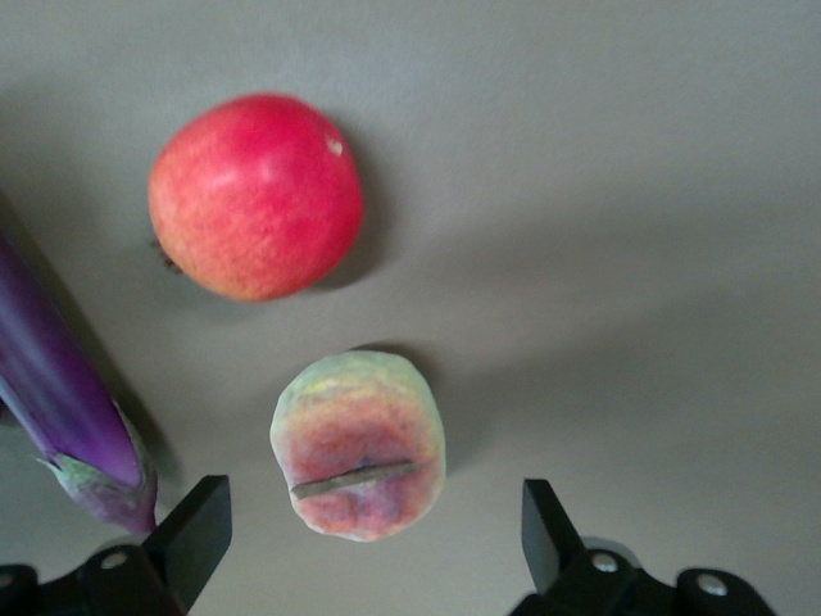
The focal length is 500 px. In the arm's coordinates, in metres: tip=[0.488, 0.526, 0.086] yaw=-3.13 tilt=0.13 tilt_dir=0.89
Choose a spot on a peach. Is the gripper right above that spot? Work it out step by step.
Peach: at (357, 435)
Going straight down, the gripper lands at: (389, 454)
Error right in the image ≈ -0.011 m
Error up in the image ≈ 0.009 m
Image right, in the arm's axes = (cos(yaw), sin(yaw)) = (cos(-3.13), sin(-3.13)) = (-1.000, -0.012)
Image up, in the arm's axes = (-sin(yaw), cos(yaw)) = (0.012, -1.000)
Move = error right * image right + error up * image up = -0.011 * (-1.000, -0.012) + 0.009 * (0.012, -1.000) = (0.011, -0.009) m
Target = tip + move = (0.488, 0.526) + (0.011, -0.009) = (0.499, 0.517) m
Length of the move = sqrt(0.011^2 + (-0.009)^2) = 0.014 m
Lined up (within 0.02 m)? 0.014 < 0.02, so yes
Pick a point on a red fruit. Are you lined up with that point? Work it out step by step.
Red fruit: at (254, 195)
Going straight down, the gripper lands at: (389, 454)
Error right in the image ≈ -0.039 m
Error up in the image ≈ 0.096 m
Image right, in the arm's axes = (cos(yaw), sin(yaw)) = (cos(-3.13), sin(-3.13)) = (-1.000, -0.012)
Image up, in the arm's axes = (-sin(yaw), cos(yaw)) = (0.012, -1.000)
Move = error right * image right + error up * image up = -0.039 * (-1.000, -0.012) + 0.096 * (0.012, -1.000) = (0.040, -0.096) m
Target = tip + move = (0.488, 0.526) + (0.040, -0.096) = (0.528, 0.430) m
Length of the move = sqrt(0.040^2 + (-0.096)^2) = 0.104 m
Lined up (within 0.02 m)? 0.104 >= 0.02, so no
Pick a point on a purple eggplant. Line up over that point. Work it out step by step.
Purple eggplant: at (53, 390)
Going straight down, the gripper lands at: (389, 454)
Error right in the image ≈ -0.154 m
Error up in the image ≈ 0.014 m
Image right, in the arm's axes = (cos(yaw), sin(yaw)) = (cos(-3.13), sin(-3.13)) = (-1.000, -0.012)
Image up, in the arm's axes = (-sin(yaw), cos(yaw)) = (0.012, -1.000)
Move = error right * image right + error up * image up = -0.154 * (-1.000, -0.012) + 0.014 * (0.012, -1.000) = (0.154, -0.012) m
Target = tip + move = (0.488, 0.526) + (0.154, -0.012) = (0.642, 0.514) m
Length of the move = sqrt(0.154^2 + (-0.012)^2) = 0.154 m
Lined up before moving (within 0.02 m)? 0.154 >= 0.02, so no
